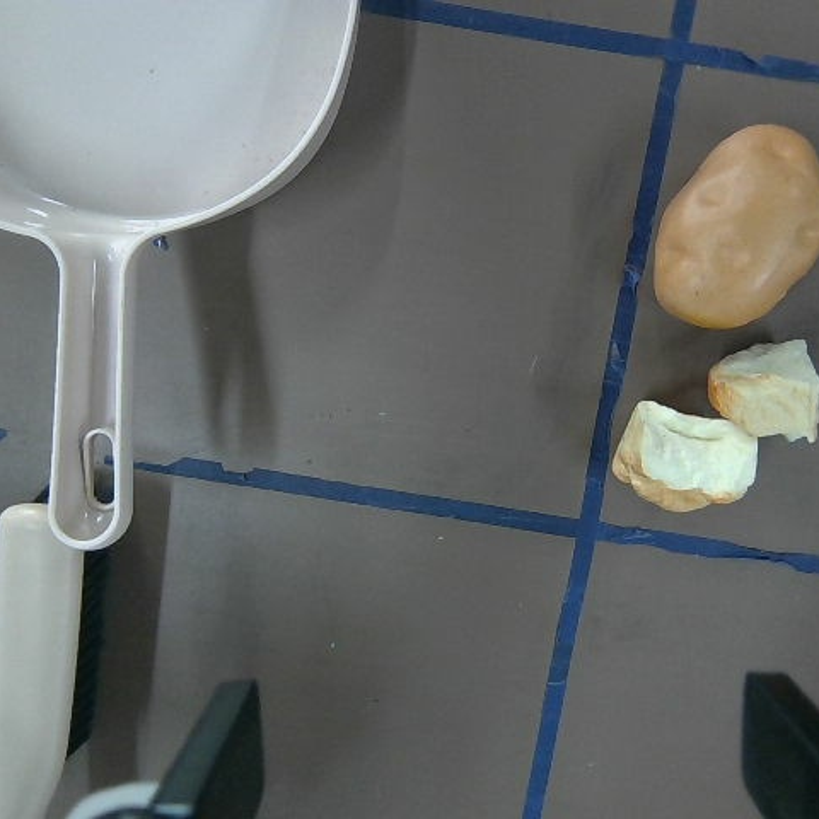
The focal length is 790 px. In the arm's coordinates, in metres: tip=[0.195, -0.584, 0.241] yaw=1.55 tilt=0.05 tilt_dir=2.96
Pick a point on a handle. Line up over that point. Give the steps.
Handle: pixel (98, 289)
Going straight down, the gripper lands at: (460, 497)
Gap right in the picture ~ -0.147 m
Gap up in the picture ~ 0.101 m
Picture right, in the arm's axes = (cos(yaw), sin(yaw)) = (cos(1.55), sin(1.55)) = (0.021, 1.000)
Picture up, in the arm's axes = (-sin(yaw), cos(yaw)) = (-1.000, 0.021)
Move = gap right * picture right + gap up * picture up = -0.147 * (0.021, 1.000) + 0.101 * (-1.000, 0.021) = (-0.104, -0.145) m
Goal = tip + move = (0.195, -0.584) + (-0.104, -0.145) = (0.091, -0.729) m
Length of the move = sqrt((-0.104)**2 + (-0.145)**2) = 0.178 m
Lined up before moving (within 0.02 m)? 0.178 >= 0.02, so no
